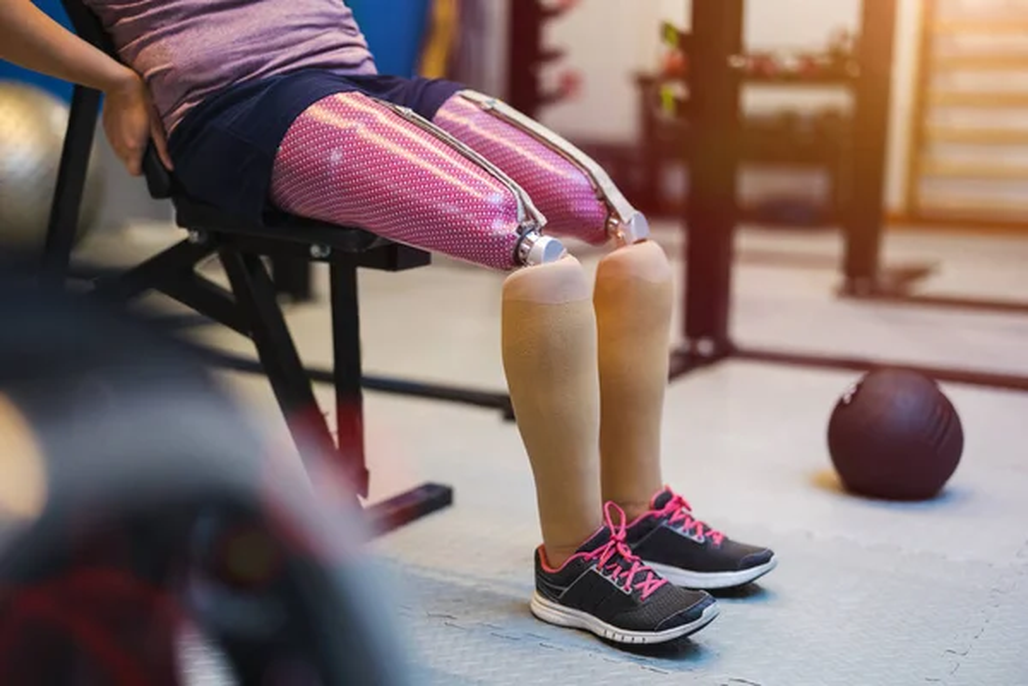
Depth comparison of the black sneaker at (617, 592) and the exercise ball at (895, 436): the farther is the exercise ball.
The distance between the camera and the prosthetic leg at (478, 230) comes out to 2.26 m.
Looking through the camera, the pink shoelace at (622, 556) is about 2.34 m away.
